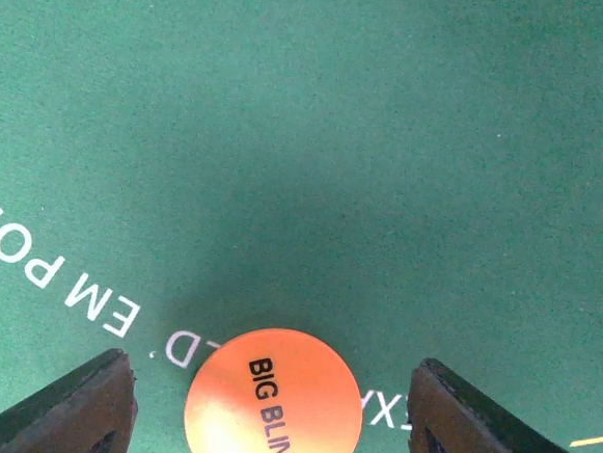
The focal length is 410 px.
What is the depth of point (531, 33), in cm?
10.6
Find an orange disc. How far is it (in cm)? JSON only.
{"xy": [274, 414], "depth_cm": 11.0}
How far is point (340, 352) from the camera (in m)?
0.113
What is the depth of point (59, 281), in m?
0.108
